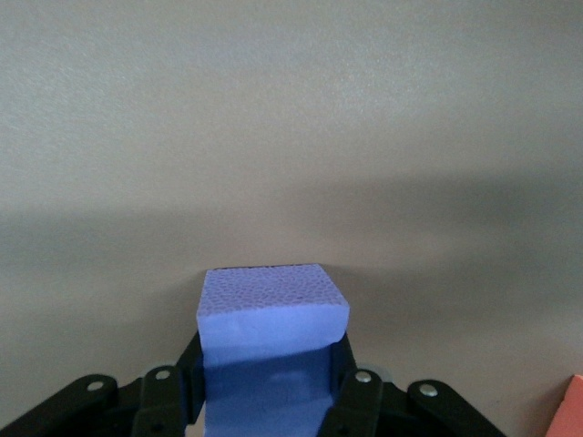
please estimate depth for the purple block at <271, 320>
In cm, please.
12.7
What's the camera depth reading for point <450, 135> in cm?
18.3
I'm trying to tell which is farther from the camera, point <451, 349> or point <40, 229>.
point <451, 349>
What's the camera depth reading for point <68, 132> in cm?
16.2
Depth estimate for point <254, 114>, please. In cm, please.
16.9
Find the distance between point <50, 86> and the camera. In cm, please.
15.7
